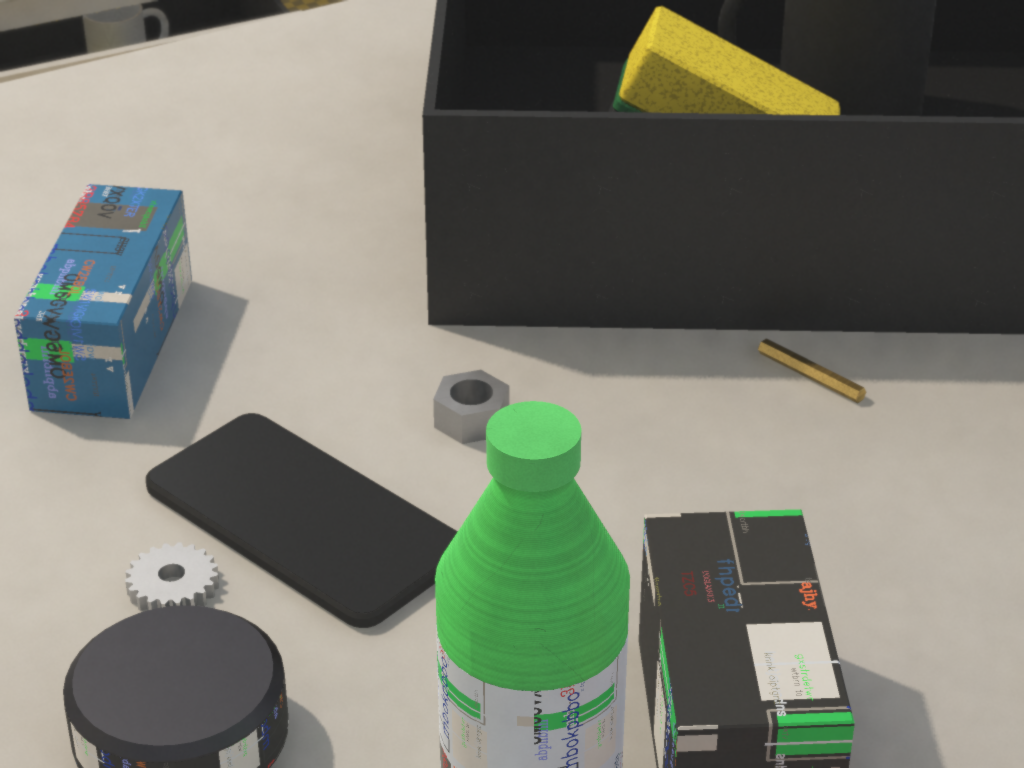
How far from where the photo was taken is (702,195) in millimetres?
1031

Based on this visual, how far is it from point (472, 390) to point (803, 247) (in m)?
0.18

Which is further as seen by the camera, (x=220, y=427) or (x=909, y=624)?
(x=220, y=427)

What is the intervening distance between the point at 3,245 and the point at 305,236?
0.16 m

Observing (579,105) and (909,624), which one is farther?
(579,105)

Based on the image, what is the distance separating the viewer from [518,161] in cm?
102.3

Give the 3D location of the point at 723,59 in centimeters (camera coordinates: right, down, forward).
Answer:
(10.9, -16.7, 110.9)

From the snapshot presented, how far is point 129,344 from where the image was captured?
3.301 feet

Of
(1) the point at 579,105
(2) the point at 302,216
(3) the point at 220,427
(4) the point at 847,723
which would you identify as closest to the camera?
(4) the point at 847,723

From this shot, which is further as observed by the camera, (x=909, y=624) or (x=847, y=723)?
(x=909, y=624)

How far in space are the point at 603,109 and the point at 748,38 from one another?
0.12 m

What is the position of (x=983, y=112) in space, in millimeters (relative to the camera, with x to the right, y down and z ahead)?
(273, -157, 1248)

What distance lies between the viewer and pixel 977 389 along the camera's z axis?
103.7 cm

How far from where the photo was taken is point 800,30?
1183 mm

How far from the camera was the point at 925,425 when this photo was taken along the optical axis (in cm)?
101.4

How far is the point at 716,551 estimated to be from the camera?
0.84 metres

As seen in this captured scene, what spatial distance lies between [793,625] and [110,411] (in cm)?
37.2

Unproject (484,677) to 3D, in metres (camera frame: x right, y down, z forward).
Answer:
(-0.009, 0.096, 0.702)

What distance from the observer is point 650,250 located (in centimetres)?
105.0

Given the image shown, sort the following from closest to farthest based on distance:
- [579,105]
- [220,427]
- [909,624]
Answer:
[909,624] < [220,427] < [579,105]

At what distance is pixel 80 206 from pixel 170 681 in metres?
0.32

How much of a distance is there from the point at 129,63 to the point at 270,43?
0.09 meters

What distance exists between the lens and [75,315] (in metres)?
0.99
